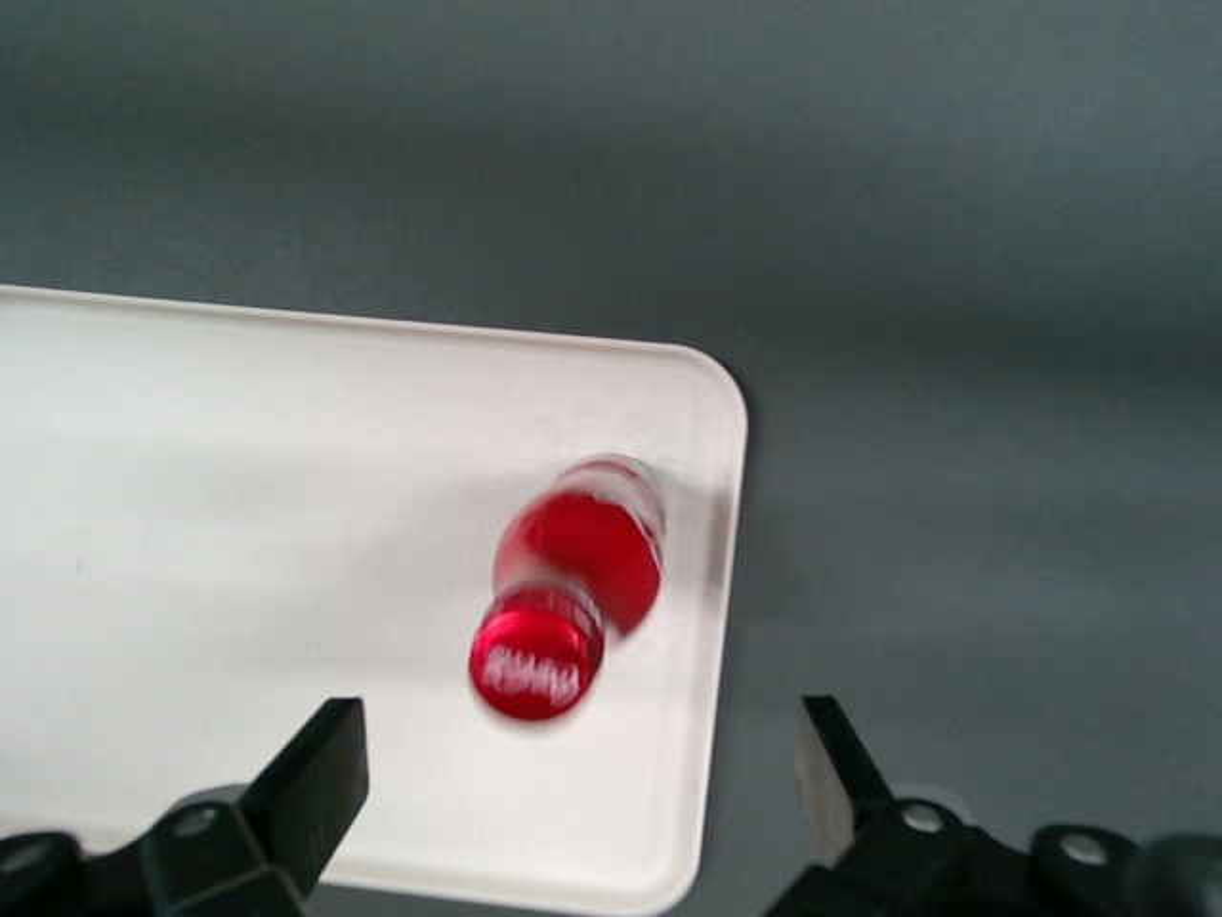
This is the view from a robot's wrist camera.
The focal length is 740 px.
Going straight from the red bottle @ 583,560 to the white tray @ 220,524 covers 22.0 cm.
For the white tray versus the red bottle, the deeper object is the white tray.
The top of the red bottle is 16.2 cm above the table.
